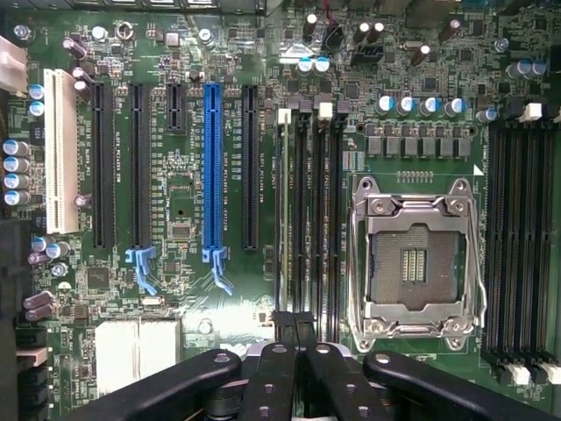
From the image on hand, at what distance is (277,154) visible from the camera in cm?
19.7

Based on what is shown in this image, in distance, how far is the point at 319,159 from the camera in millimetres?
197

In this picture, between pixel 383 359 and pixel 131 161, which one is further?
pixel 131 161

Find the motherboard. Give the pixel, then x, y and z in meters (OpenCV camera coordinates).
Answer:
[175,219], at (-0.060, 0.003, 0.198)

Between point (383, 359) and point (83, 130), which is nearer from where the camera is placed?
point (383, 359)

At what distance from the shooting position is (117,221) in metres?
0.196

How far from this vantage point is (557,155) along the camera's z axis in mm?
203

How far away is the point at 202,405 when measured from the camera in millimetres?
95

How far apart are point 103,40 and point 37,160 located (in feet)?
0.253

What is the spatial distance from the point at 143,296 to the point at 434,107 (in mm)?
197

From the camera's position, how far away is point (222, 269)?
0.195 m

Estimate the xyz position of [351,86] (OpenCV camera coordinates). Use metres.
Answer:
(0.041, -0.074, 0.198)

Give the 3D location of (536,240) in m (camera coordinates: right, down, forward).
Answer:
(0.154, 0.016, 0.205)

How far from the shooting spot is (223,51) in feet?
0.638

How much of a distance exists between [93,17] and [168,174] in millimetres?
96

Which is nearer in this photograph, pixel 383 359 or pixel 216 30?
pixel 383 359

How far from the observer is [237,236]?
0.199m

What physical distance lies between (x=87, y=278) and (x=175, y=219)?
0.061 meters
